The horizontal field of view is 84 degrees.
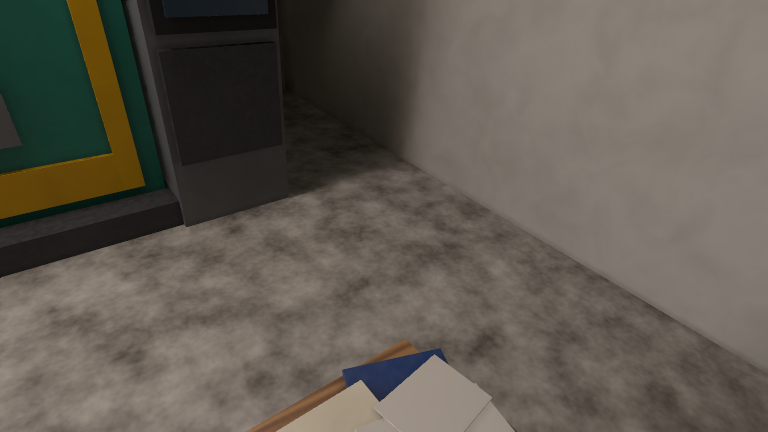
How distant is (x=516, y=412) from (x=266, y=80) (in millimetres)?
2754

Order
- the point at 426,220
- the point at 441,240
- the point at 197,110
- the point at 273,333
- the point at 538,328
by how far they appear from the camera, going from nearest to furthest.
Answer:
the point at 273,333 → the point at 538,328 → the point at 197,110 → the point at 441,240 → the point at 426,220

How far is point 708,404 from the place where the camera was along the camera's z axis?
238.3 centimetres

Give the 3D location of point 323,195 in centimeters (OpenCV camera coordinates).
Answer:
(-56.1, -19.0, 399.1)

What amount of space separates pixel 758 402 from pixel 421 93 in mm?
3380

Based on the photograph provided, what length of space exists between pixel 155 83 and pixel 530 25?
8.646ft

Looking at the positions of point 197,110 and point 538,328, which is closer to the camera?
point 538,328

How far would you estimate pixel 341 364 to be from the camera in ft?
8.00

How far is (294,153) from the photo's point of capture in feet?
15.41

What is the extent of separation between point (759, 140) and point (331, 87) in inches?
171.80

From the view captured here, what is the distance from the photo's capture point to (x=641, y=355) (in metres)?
2.64

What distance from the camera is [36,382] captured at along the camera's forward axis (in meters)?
2.22

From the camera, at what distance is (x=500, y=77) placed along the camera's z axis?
3469 mm

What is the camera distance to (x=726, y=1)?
7.365 ft

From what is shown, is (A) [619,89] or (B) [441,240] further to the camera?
(B) [441,240]

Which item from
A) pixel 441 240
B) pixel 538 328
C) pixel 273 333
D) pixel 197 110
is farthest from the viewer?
pixel 441 240

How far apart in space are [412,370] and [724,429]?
6.643 feet

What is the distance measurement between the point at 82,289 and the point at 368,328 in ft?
6.15

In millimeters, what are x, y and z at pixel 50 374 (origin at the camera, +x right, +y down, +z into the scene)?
(-1754, 834, 2263)

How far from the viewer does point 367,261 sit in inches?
127.02

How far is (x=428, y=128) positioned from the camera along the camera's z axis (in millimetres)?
4309

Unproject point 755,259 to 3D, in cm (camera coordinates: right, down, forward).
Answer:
(213.5, 25.0, 247.2)

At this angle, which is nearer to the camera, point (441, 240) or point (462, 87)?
point (441, 240)
